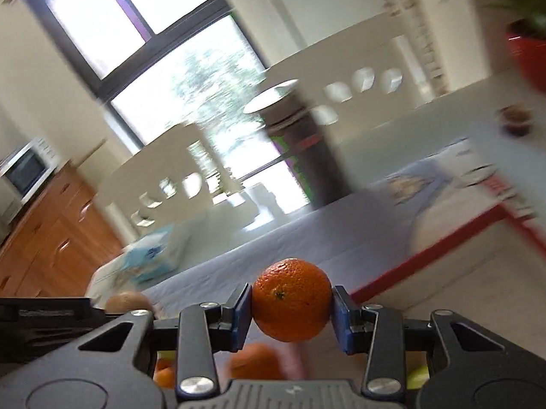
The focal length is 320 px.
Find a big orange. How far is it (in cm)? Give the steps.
Pixel: (292, 293)
Edges: (291, 259), (291, 342)
Apparent size = 342 − 259 = 83 px
Actual size ≈ 3.3 cm
Distance = focal length × actual size / apparent size = 320 × 3.3 / 83 = 12.7 cm
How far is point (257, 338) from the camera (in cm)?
35.0
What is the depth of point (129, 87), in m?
1.713
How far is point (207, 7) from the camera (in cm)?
145.6
